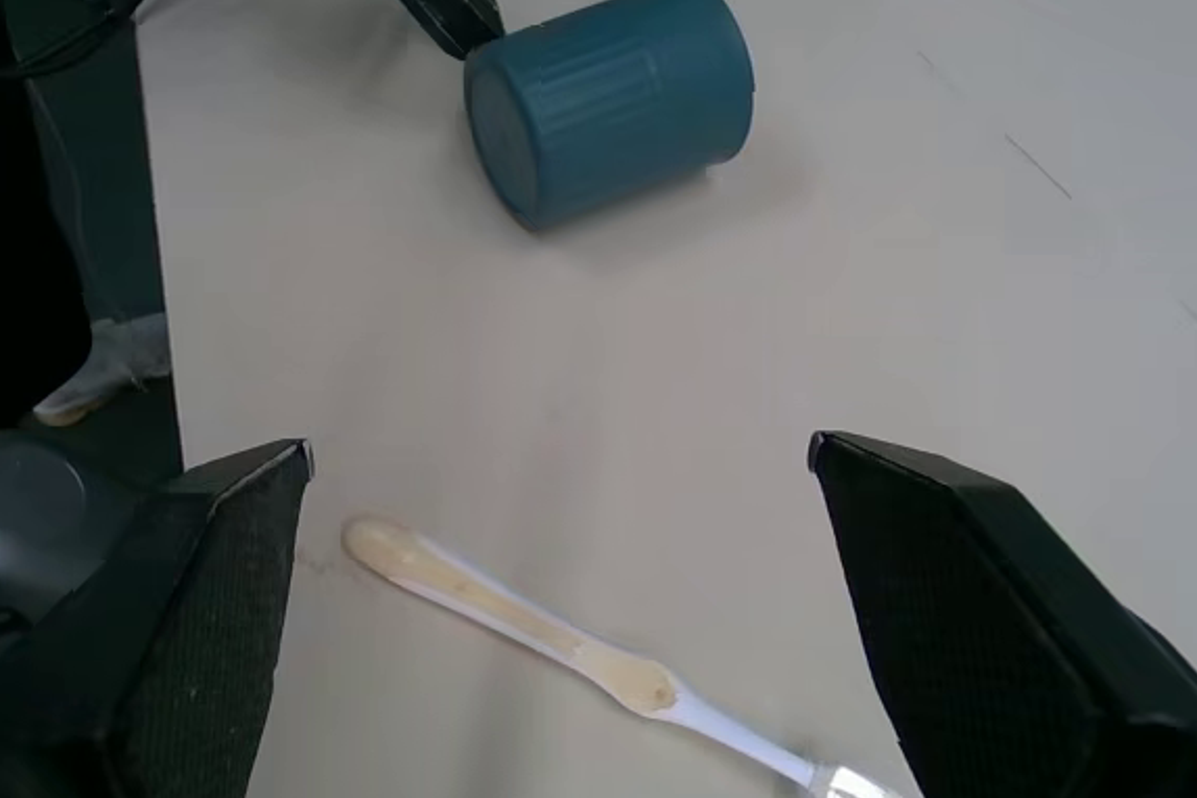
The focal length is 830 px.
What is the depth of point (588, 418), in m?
0.293
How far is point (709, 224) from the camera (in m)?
0.346
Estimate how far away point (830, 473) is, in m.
0.097
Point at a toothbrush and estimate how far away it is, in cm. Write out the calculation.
Location: (583, 656)
Opposite edges: (630, 710), (656, 662)
Size in the image = √((656 - 630)² + (710 - 662)²) = 55 px
Physical size ≈ 1.6 cm
Distance from the camera = focal length × physical size / size in the image = 830 × 1.6 / 55 = 24.1 cm
